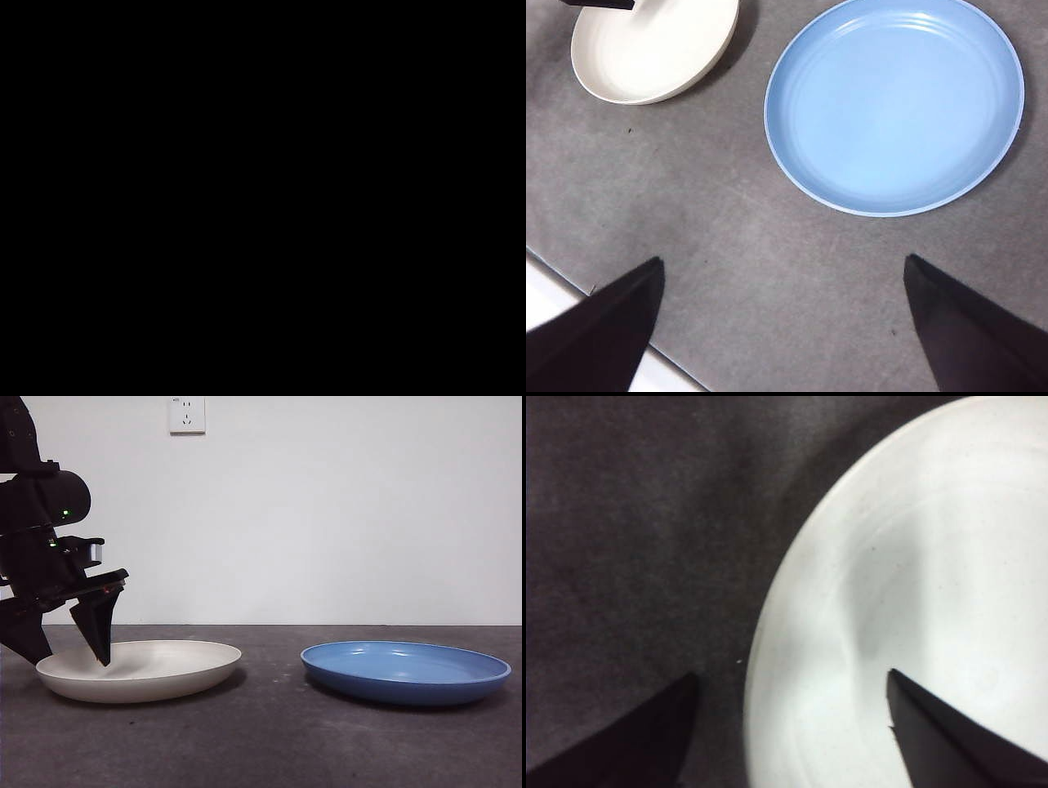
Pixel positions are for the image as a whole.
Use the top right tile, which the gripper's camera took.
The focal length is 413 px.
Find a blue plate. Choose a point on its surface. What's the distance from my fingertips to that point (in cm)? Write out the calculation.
Where the fingertips would meet: at (787, 269), depth ≈ 12.3 cm
Blue plate: at (895, 102), depth ≈ 34.9 cm
Ahead = object depth - fingertip depth = 34.9 - 12.3 = 22.6 cm
Right of the fingertips ≈ 9.3 cm
Down from the fingertips ≈ -8.6 cm
Total distance = √(ahead² + right² + down²) = √(22.6² + 9.3² + (-8.6)²) = 25.9 cm
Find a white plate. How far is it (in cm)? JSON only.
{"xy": [657, 29], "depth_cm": 45.9}
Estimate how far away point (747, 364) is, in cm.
31.9
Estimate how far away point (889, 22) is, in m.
0.37
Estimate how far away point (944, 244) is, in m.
0.30
